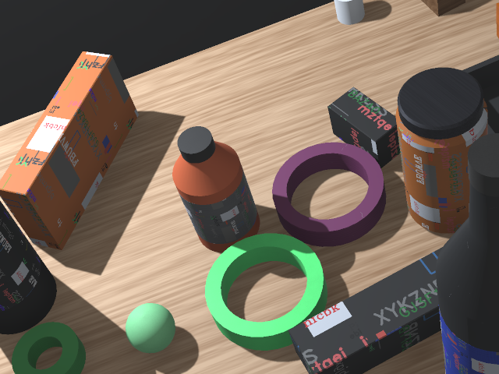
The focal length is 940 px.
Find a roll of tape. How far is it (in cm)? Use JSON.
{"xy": [339, 225], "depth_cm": 83.0}
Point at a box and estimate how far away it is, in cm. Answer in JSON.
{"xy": [365, 125], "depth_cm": 87.0}
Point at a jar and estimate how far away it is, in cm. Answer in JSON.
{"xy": [439, 144], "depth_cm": 73.1}
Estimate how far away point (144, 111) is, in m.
1.001
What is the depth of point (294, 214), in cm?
84.7
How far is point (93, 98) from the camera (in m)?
0.912
